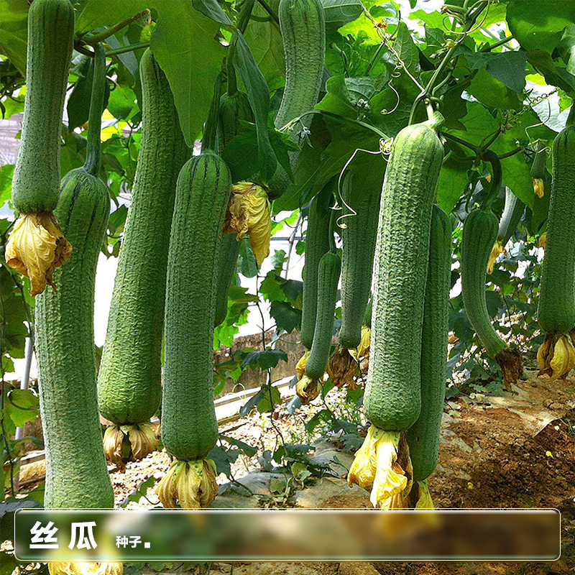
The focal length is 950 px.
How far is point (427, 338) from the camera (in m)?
0.89
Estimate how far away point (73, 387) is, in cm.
82.2
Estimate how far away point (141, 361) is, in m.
0.84
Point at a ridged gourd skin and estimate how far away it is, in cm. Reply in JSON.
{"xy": [144, 262], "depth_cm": 86.3}
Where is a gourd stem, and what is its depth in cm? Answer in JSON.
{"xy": [95, 111], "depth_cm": 87.2}
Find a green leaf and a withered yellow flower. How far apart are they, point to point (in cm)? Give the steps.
Green leaf: at (256, 105), depth ≈ 89.0 cm
Withered yellow flower: at (37, 249), depth ≈ 78.6 cm
Gap in the image plane ≈ 22.5 cm
Depth gap = 89.0 - 78.6 = 10.4 cm
Straight-line distance = √(gap in the image plane² + depth gap²) = √(22.5² + 10.4²) = 24.8 cm
